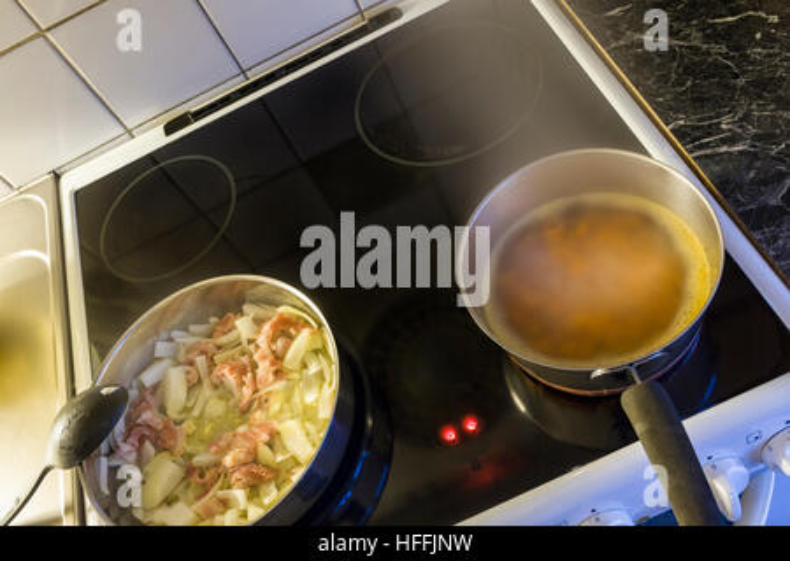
closer to viewer the stainless steel pot @ (653, 360) vs the pot with chopped vegetable @ (222, 409): stainless steel pot
point-to-point distance the saucepan with broth @ (603, 290)–the stainless steel pot @ (653, 360) (m): 0.088
the metal pot rim @ (569, 155) ↔ the black handle grip @ (671, 454) distance (m): 0.256
lens-to-saucepan with broth @ (603, 290) distance (m): 0.795
distance to the metal pot rim @ (569, 155) minus distance to the black handle grip @ (671, 454) (m): 0.143
the spot at (717, 93) range from camera (m): 0.876
